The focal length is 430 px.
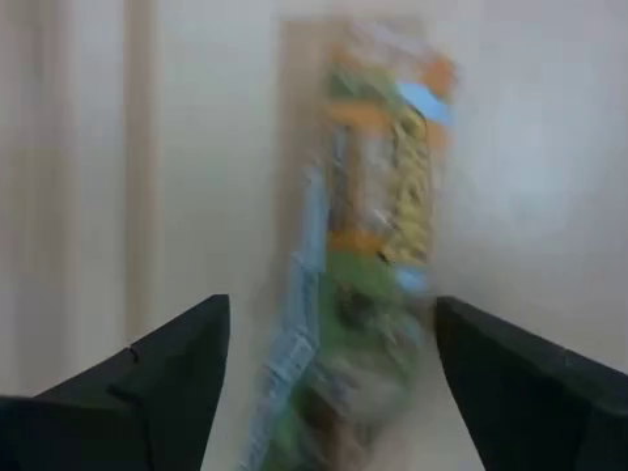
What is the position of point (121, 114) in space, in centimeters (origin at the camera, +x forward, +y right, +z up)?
(11.5, -5.4, 3.4)

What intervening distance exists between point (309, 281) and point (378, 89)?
4.7 cm

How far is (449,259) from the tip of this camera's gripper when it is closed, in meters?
0.033

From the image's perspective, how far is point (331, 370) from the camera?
0.099m

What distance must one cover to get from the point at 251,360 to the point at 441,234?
61 millimetres

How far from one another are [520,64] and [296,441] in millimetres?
108

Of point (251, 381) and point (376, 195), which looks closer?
point (376, 195)

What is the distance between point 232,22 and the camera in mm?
111

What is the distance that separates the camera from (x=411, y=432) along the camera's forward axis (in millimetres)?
116

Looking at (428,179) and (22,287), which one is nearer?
(428,179)

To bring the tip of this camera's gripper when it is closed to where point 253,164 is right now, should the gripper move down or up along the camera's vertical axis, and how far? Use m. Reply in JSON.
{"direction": "up", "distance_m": 0.038}

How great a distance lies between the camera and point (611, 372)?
6.9 cm

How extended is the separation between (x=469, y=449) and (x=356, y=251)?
6.6 centimetres

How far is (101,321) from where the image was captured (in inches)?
4.74

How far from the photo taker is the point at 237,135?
0.113m

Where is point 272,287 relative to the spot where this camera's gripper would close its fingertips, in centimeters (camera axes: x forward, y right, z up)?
(0.6, -1.6, 0.5)

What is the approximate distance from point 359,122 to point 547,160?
1.98 inches

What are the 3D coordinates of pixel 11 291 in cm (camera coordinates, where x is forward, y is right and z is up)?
(12.2, -9.1, -1.7)

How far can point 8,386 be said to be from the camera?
12.4 cm

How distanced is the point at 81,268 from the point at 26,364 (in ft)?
0.117

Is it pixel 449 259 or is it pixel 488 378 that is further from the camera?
pixel 449 259

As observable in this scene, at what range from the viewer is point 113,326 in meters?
0.120

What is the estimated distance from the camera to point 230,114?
4.45 inches

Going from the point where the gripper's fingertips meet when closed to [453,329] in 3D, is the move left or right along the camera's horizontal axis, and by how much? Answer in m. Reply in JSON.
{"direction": "right", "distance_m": 0.026}

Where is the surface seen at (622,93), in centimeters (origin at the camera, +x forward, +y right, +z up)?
(10.5, 7.4, 3.4)
